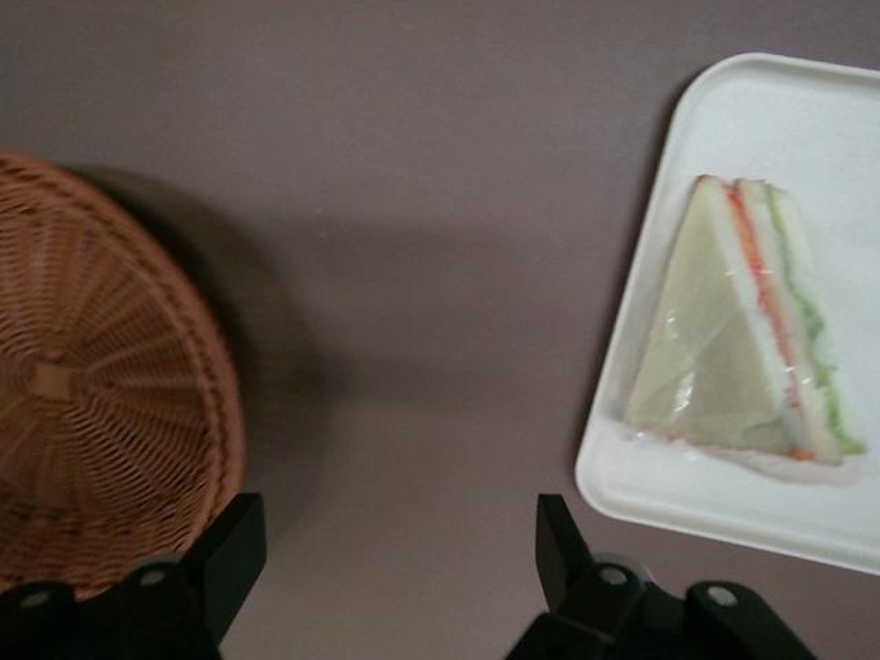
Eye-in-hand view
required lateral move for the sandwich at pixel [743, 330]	right
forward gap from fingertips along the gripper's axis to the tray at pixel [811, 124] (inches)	5.3
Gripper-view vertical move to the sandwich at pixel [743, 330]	up
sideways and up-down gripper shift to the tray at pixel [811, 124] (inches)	right 8.0; up 5.6
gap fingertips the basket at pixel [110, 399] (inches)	10.9
